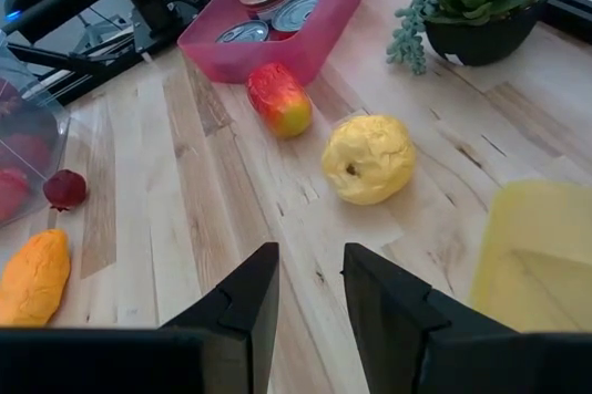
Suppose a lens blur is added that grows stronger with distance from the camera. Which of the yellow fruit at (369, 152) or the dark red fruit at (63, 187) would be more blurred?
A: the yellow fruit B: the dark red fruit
B
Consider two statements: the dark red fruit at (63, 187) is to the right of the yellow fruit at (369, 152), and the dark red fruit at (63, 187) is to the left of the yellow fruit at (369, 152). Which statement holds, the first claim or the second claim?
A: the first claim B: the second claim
B
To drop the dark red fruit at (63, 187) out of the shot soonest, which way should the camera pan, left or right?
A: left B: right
B
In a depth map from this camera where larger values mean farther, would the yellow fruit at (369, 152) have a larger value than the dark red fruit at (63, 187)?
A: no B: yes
A
